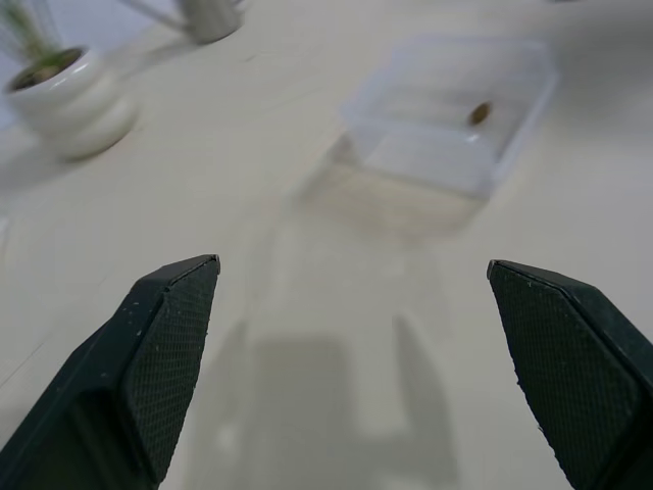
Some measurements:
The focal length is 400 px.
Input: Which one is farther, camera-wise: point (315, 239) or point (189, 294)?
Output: Point (315, 239)
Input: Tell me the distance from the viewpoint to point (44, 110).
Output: Approximately 39.4 centimetres
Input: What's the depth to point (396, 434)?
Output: Approximately 16.8 centimetres
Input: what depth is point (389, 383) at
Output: Approximately 18.5 centimetres
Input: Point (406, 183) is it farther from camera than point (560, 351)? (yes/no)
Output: Yes
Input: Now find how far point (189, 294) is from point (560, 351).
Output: Approximately 7.3 centimetres
